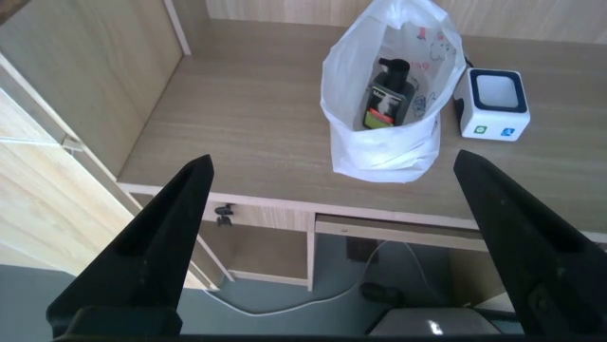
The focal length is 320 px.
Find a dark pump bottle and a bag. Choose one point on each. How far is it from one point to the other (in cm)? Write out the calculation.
Dark pump bottle: pixel (393, 90), depth ≈ 46.8 cm
Bag: pixel (403, 28), depth ≈ 62.0 cm
Gap across the image ≈ 17.7 cm
Depth gap = 62.0 - 46.8 = 15.2 cm
Straight-line distance = √(gap across the image² + depth gap²) = √(17.7² + 15.2²) = 23.3 cm
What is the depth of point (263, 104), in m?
0.59
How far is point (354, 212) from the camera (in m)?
0.47
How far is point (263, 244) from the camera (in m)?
1.04
